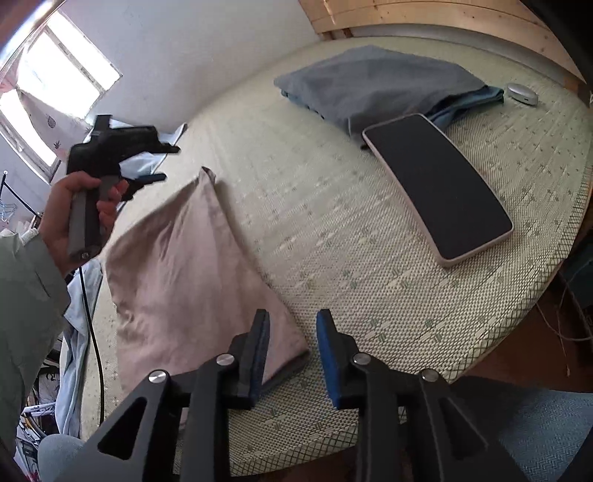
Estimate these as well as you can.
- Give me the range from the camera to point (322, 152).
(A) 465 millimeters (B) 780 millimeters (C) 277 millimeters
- C
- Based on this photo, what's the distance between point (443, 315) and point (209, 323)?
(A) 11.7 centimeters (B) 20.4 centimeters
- B
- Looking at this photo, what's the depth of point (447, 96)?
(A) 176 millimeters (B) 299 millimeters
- A
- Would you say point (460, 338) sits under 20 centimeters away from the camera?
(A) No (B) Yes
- B
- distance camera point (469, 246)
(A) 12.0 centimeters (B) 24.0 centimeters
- A
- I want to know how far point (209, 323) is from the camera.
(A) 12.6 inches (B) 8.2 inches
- B
